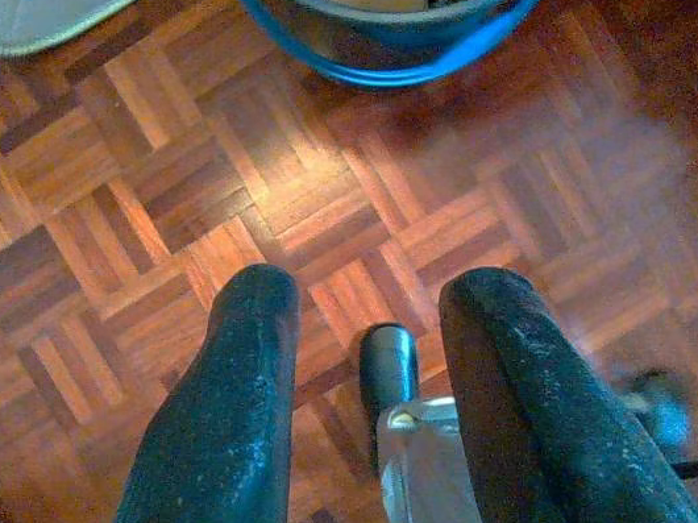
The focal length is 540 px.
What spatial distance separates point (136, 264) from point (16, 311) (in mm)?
168

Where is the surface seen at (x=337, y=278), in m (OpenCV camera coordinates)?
(-0.014, 0.022, 0.653)

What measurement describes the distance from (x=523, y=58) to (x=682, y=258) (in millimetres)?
309

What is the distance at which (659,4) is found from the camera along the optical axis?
64.2cm

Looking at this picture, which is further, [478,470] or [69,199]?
[69,199]

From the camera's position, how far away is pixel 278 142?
2.128 feet

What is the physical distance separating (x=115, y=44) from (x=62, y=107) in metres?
0.102

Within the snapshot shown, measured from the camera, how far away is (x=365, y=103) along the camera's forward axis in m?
0.647

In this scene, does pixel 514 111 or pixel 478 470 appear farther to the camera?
pixel 514 111

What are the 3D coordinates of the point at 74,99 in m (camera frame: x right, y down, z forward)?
(-0.341, -0.201, 0.646)

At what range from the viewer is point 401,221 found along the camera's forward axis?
64.9 centimetres

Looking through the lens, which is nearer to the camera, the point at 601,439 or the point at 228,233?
the point at 601,439

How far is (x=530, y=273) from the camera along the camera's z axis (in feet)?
2.134

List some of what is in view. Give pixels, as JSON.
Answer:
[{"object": "bin", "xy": [394, 28]}]

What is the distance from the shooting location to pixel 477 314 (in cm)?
8.7

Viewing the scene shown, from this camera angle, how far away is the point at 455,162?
25.52 inches

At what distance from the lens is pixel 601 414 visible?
0.205ft

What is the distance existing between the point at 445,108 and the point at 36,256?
542 millimetres
